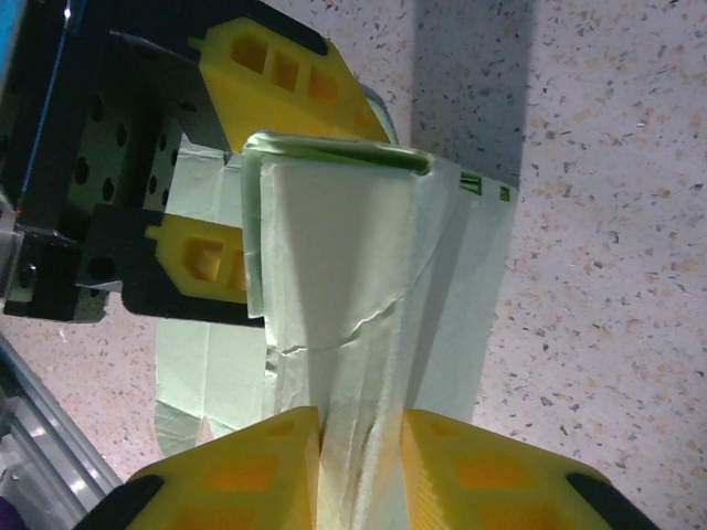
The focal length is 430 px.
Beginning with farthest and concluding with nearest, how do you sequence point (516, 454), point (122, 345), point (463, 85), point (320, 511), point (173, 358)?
1. point (122, 345)
2. point (173, 358)
3. point (463, 85)
4. point (320, 511)
5. point (516, 454)

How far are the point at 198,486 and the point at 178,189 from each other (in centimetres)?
20.3

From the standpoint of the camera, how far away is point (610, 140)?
144 millimetres

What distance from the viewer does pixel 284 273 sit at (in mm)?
92

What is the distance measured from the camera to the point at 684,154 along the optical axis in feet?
0.45

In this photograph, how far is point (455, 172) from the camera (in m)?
0.09

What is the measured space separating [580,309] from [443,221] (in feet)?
0.31

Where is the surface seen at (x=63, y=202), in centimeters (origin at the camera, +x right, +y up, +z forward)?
(-6.6, 1.5, 9.7)

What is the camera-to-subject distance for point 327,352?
0.302 ft

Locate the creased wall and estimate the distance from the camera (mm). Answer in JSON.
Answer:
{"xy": [331, 254], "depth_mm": 89}

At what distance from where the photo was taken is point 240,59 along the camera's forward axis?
12.0cm

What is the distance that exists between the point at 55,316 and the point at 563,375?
166 mm

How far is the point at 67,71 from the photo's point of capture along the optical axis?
0.10 metres

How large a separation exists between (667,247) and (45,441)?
0.41m

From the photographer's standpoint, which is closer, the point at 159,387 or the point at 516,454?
the point at 516,454

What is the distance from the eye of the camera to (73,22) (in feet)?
0.32

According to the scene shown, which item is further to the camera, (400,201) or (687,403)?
(687,403)

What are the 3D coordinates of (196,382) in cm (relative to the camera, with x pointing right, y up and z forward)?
(-9.1, -6.5, 24.6)
